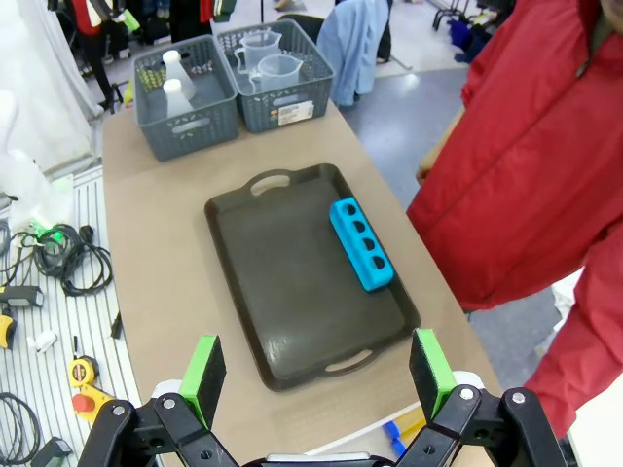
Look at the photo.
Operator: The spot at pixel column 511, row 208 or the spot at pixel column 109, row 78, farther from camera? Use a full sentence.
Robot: Comparing how far the spot at pixel column 511, row 208 and the spot at pixel column 109, row 78 are from the camera, the farther is the spot at pixel column 109, row 78.
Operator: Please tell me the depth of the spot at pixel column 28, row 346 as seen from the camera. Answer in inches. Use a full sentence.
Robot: The spot at pixel column 28, row 346 lies at roughly 25.8 inches from the camera.
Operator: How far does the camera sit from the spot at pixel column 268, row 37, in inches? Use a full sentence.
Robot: The distance from the camera to the spot at pixel column 268, row 37 is 32.9 inches.
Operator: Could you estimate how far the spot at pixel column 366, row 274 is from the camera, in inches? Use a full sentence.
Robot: The camera's distance to the spot at pixel column 366, row 274 comes out to 23.9 inches.
